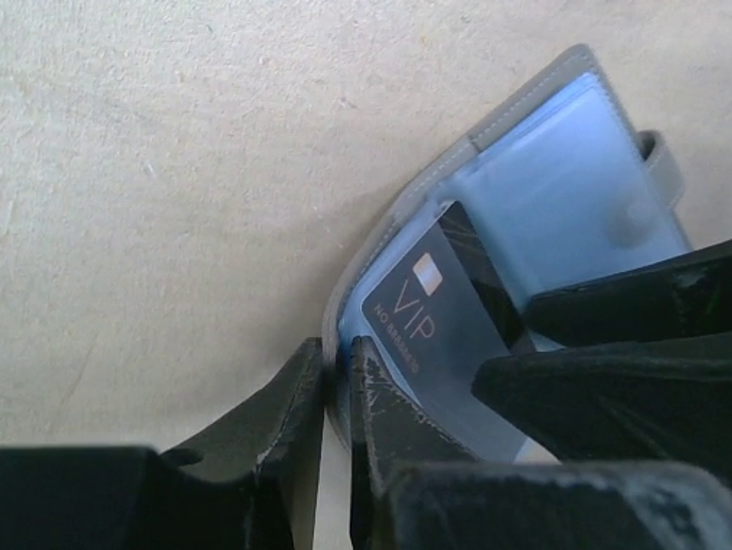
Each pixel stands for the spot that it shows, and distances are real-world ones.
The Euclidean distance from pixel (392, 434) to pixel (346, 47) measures 0.127 metres.
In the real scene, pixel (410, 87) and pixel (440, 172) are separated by 0.029 metres, point to point.
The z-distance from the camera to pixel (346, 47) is 0.169 metres.
